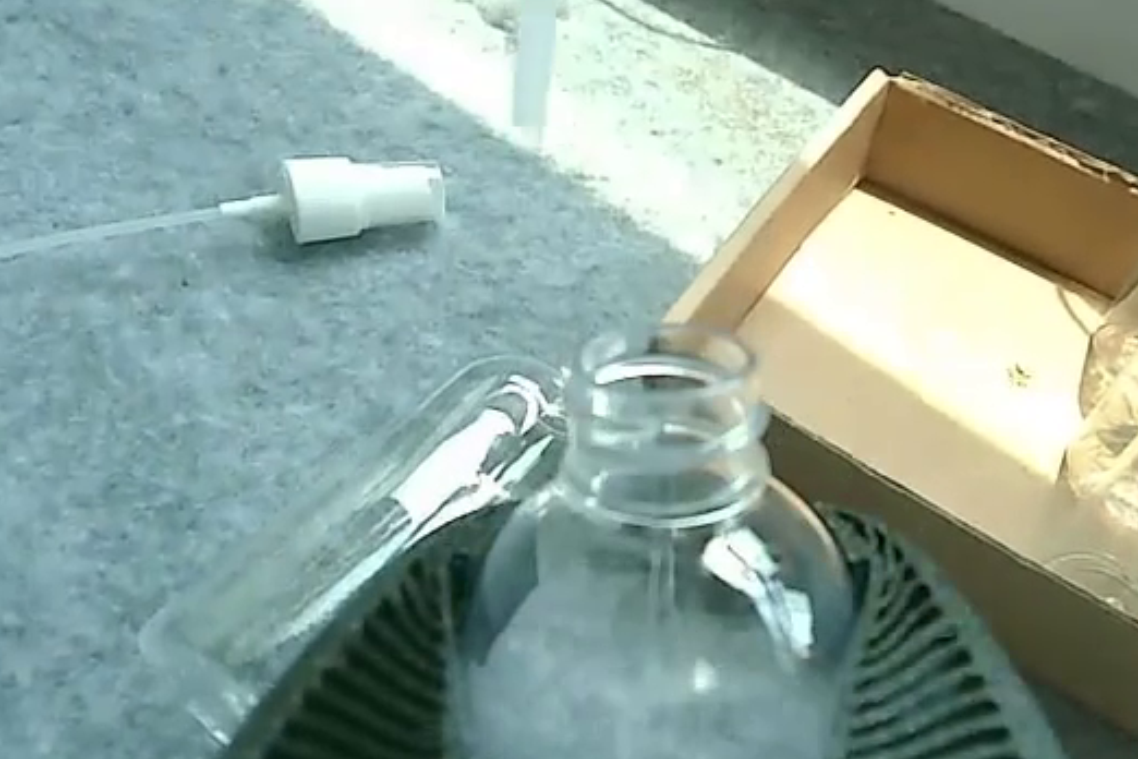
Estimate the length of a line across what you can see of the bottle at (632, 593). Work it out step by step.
True size ~ 4.0 cm
Endpoints: (474, 593), (851, 593)
Size in the image = 851 - 474 = 377 px
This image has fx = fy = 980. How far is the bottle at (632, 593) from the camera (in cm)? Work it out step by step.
Depth = focal length * true size / size in the image = 980 * 4.0 / 377 = 10.4 cm
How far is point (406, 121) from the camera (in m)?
0.32
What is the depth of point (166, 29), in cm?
32.7
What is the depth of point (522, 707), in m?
0.10
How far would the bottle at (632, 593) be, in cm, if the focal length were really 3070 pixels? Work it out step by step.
Depth = focal length * true size / size in the image = 3070 * 4.0 / 377 = 32.6 cm
